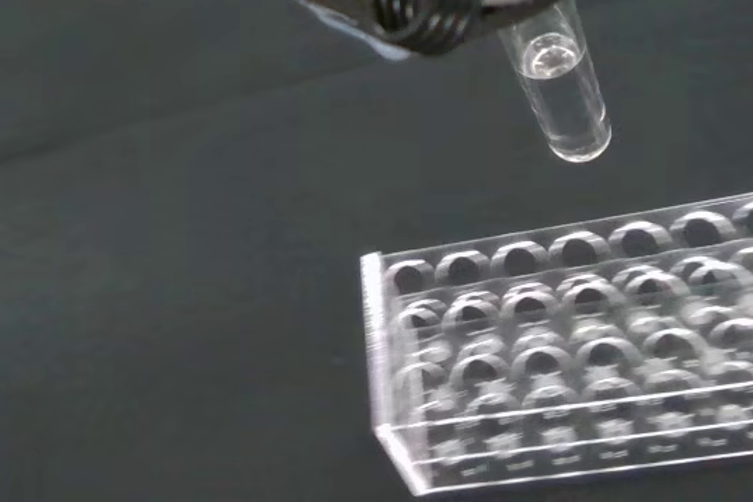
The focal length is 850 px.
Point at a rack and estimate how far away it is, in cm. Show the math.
Location: (582, 335)
Edge pixels: (565, 226), (594, 474)
Size in pixels = √((594 - 565)² + (474 - 226)²) = 250 px
Real size ≈ 11.3 cm
Distance from the camera = focal length · real size / size in pixels = 850 · 11.3 / 250 = 38.4 cm
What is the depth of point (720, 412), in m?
0.364
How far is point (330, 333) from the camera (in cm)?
44.2
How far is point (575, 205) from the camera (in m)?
0.449
